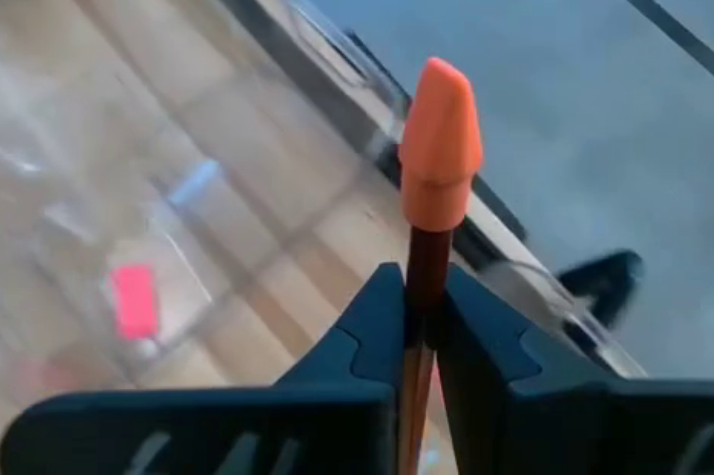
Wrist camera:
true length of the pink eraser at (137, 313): 5.1 cm
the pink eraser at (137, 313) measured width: 2.7 cm
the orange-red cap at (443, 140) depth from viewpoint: 7.9 cm
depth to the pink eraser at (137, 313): 34.8 cm
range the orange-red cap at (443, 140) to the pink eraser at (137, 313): 33.4 cm
